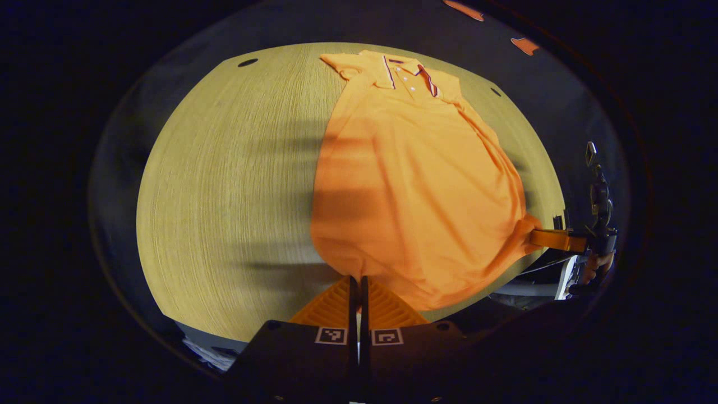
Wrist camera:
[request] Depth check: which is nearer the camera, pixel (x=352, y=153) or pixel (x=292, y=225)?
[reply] Pixel (x=292, y=225)
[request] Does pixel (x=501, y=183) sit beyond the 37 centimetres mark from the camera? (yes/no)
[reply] No
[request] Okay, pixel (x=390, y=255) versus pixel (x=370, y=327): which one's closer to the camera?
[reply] Pixel (x=370, y=327)
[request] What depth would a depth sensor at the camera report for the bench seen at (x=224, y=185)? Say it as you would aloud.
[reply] Seventeen centimetres
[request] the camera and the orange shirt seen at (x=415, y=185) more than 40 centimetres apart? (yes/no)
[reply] No
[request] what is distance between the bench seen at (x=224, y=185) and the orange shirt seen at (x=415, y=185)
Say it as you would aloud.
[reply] Twenty-three centimetres
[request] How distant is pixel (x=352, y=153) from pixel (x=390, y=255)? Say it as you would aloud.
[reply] Fourteen centimetres
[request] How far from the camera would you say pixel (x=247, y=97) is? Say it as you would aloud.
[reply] Twenty-one centimetres
